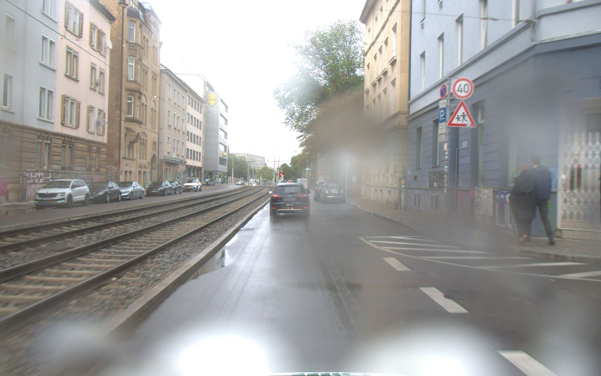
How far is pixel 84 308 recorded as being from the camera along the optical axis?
6.06 metres

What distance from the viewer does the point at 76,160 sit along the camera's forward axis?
3861 cm

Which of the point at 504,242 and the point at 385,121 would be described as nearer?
the point at 504,242

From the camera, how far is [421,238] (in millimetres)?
13894

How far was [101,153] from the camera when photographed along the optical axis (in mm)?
44030

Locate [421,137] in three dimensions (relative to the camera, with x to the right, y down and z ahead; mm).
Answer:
(5745, -2226, 24957)

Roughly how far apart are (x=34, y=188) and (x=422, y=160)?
79.0 ft

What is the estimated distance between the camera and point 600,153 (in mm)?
11968

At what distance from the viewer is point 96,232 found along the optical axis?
48.2 feet

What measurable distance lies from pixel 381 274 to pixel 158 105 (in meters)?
57.6

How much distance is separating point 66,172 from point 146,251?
96.6 ft

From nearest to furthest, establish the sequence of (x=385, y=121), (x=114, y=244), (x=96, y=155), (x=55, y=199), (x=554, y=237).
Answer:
1. (x=554, y=237)
2. (x=114, y=244)
3. (x=55, y=199)
4. (x=385, y=121)
5. (x=96, y=155)

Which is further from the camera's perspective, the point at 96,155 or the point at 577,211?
the point at 96,155

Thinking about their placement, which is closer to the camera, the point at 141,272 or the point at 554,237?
the point at 141,272

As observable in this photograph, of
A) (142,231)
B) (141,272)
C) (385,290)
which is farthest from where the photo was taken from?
(142,231)

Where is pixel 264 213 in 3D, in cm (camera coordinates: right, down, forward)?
(-191, 128, 2361)

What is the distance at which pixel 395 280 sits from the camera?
26.8ft

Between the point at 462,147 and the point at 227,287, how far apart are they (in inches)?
511

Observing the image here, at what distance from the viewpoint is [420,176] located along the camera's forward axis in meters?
24.3

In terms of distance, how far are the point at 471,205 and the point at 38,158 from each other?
27999 mm

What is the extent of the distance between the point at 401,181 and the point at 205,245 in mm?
15758

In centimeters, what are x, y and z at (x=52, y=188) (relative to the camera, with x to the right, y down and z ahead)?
(-1437, 19, 2872)

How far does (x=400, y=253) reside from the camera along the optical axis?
11.2 meters
